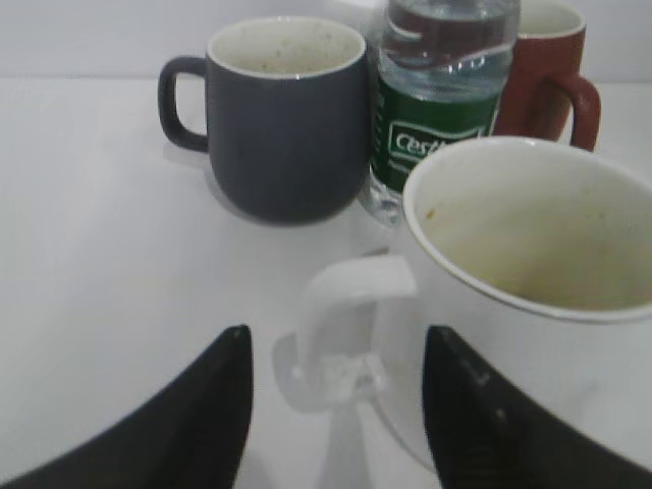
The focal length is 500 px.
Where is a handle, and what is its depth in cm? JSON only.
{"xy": [581, 91], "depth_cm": 25.5}
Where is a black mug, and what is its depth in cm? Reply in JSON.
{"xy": [286, 143], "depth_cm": 23.3}
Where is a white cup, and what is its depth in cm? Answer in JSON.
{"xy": [522, 249], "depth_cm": 19.2}
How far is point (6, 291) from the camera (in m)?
0.231
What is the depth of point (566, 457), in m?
0.068
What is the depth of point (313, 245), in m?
0.257
